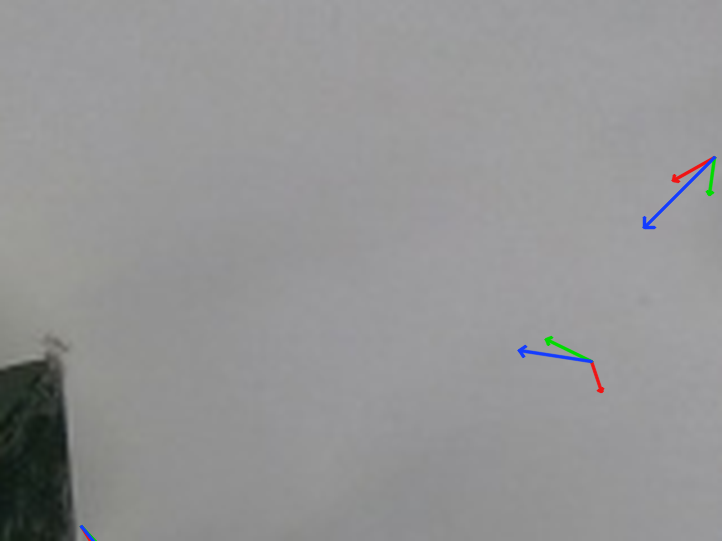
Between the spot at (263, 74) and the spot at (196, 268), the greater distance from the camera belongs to the spot at (263, 74).
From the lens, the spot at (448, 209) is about 22.3 cm away.
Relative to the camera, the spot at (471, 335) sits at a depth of 20.0 cm.
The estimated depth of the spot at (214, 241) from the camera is 21.1 cm.
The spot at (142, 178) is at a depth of 22.2 cm.
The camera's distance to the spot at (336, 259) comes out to 21.1 cm.
